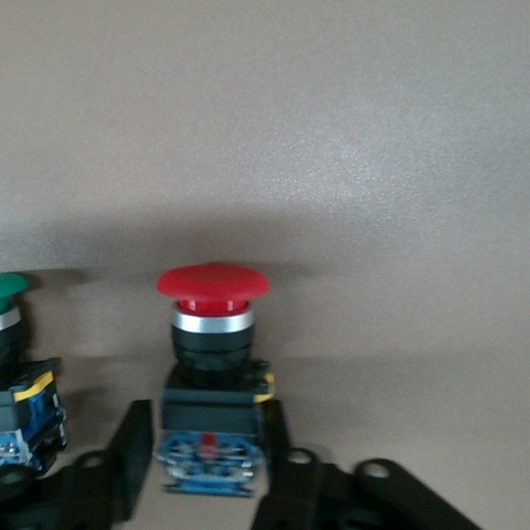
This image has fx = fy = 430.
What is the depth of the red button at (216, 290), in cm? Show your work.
Physical size ≈ 3.8 cm
Opposite edges: (159, 290), (268, 290)
Size in the image = 268 - 159 = 109 px
Depth = focal length · physical size / size in the image = 430 · 3.8 / 109 = 15.0 cm
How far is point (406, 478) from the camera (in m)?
0.104
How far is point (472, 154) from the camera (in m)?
0.157
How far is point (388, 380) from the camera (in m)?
0.170
